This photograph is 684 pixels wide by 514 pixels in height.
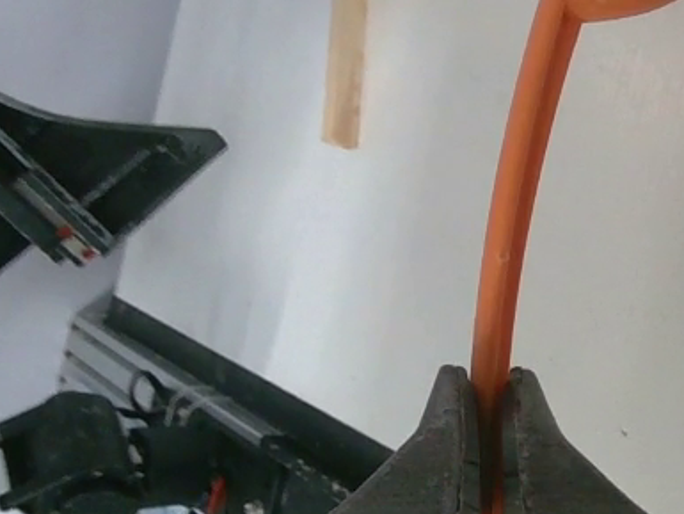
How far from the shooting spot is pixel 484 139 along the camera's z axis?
1.556 feet

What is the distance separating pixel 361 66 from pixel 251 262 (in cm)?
18.5

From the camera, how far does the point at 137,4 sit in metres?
0.866

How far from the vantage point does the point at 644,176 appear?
38.3cm

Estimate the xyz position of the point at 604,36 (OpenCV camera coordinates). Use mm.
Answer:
(146, -124, 414)

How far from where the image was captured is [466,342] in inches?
18.29

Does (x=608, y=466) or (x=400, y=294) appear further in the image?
(x=400, y=294)

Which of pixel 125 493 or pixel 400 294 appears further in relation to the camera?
pixel 125 493

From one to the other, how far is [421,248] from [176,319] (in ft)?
1.021

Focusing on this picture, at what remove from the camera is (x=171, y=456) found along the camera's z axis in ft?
1.990

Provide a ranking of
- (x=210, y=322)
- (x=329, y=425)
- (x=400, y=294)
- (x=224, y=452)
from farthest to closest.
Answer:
1. (x=210, y=322)
2. (x=224, y=452)
3. (x=329, y=425)
4. (x=400, y=294)

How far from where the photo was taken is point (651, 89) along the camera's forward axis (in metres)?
0.386

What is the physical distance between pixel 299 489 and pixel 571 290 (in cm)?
26.6

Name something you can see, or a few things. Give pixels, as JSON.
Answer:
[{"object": "orange hanger", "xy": [524, 185]}]

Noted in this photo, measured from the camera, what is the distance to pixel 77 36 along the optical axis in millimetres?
840

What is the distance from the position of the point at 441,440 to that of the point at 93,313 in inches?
32.53

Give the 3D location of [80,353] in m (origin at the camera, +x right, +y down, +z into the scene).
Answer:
(-0.266, 0.102, 0.868)

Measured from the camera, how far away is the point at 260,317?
0.635 m
